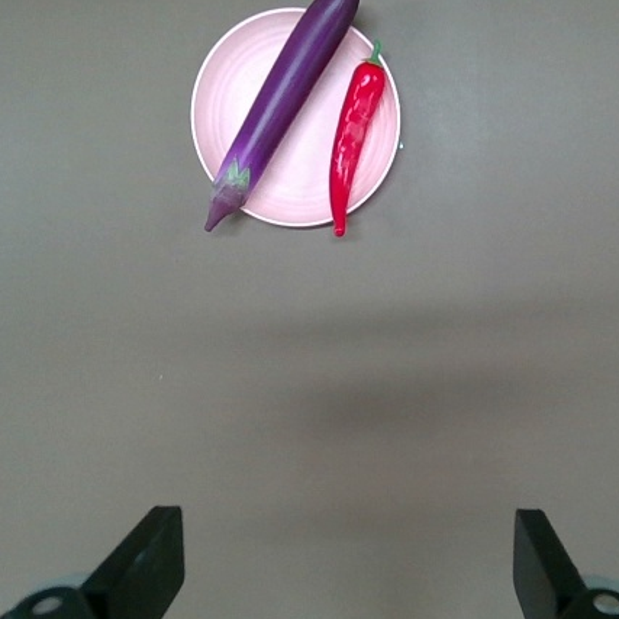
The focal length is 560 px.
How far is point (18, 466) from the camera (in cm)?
62.4
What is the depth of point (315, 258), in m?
0.573
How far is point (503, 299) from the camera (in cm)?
57.3
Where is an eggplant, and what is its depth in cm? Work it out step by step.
Location: (284, 97)
Opposite edges: (258, 92), (296, 114)
Span in pixels = sqrt((296 - 258)^2 + (114 - 92)^2) = 44 px
Real span ≈ 3.7 cm
Depth = focal length * real span / span in pixels = 560 * 3.7 / 44 = 47.1 cm
